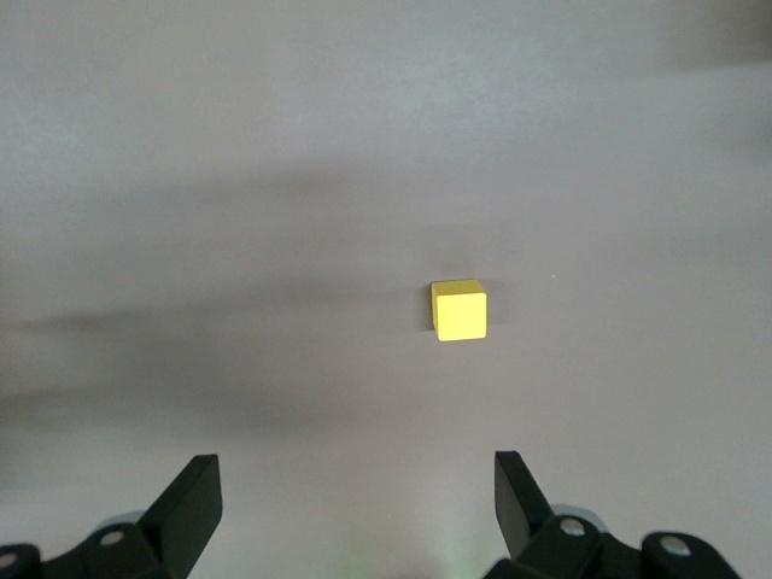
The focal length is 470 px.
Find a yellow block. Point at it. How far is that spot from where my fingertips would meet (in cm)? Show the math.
Where the fingertips would meet: at (358, 461), depth ≈ 16.4 cm
Yellow block: at (460, 302), depth ≈ 47.0 cm
Forward = object depth - fingertip depth = 47.0 - 16.4 = 30.6 cm
Right of the fingertips ≈ 8.2 cm
Down from the fingertips ≈ -4.9 cm
Straight-line distance = √(forward² + right² + down²) = √(30.6² + 8.2² + (-4.9)²) = 32.1 cm
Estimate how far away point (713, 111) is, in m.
0.456
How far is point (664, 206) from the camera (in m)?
0.486
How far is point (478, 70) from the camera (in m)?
0.439
